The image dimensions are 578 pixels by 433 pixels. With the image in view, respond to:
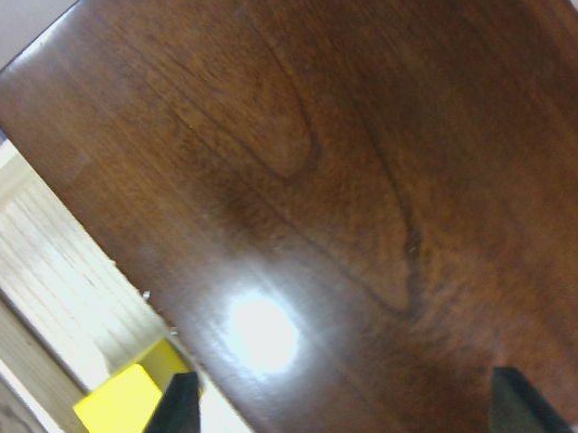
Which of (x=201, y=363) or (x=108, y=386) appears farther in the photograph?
(x=108, y=386)

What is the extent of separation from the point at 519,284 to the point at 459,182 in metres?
0.062

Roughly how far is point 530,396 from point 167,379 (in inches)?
10.05

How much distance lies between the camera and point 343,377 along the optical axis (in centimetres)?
26.3

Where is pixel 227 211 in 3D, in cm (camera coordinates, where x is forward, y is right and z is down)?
(26.0, -3.2, -0.3)

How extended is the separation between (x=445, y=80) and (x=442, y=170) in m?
0.046

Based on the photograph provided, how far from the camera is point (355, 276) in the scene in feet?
0.855

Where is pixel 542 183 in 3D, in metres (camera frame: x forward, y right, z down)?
(0.257, 0.132, -0.017)

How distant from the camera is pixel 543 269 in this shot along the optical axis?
0.259 metres

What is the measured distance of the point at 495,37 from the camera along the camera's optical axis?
254 millimetres

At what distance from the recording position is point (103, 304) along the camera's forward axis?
0.354 m

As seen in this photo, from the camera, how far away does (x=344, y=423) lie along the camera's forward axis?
26.4 centimetres

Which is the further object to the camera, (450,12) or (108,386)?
(108,386)

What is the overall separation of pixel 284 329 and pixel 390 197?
88mm

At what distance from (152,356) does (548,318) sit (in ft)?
0.779

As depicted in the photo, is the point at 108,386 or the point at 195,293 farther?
the point at 108,386

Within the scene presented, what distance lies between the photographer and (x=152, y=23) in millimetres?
255

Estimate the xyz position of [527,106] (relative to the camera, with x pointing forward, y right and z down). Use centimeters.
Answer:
(25.6, 12.3, -5.7)

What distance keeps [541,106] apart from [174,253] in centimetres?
20.4

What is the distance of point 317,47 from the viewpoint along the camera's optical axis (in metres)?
0.256

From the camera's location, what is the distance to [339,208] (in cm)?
25.9
